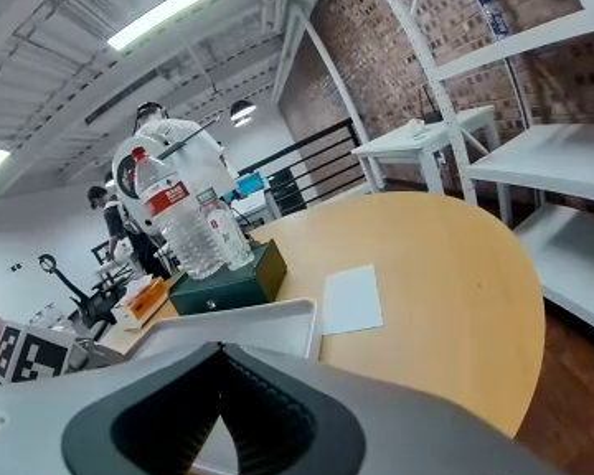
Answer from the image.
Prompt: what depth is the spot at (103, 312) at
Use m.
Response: approx. 1.7 metres

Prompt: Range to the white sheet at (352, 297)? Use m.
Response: approx. 0.4 metres

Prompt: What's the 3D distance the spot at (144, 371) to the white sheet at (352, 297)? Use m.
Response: approx. 0.4 metres

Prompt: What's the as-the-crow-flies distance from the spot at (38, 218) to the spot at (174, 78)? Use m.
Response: approx. 3.3 metres

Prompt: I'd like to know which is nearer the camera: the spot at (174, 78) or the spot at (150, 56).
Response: the spot at (150, 56)

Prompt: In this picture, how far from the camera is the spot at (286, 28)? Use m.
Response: approx. 3.0 metres

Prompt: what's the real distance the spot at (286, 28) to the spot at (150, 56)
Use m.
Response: approx. 2.0 metres

